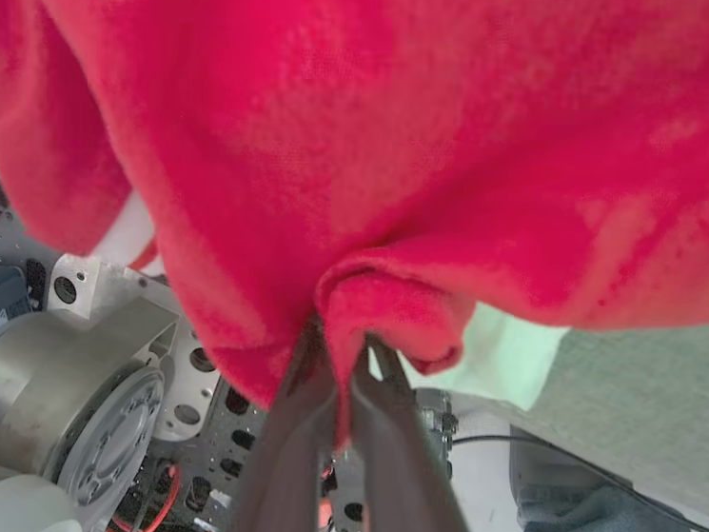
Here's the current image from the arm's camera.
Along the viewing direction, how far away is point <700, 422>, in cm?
Looks like 12.5cm.
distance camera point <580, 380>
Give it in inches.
Point <580, 380> sits about 5.0in away.
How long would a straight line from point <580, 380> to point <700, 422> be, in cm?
approx 3.1cm
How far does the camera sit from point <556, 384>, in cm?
Roughly 13.1cm from the viewpoint.
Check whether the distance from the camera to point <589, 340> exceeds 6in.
No.
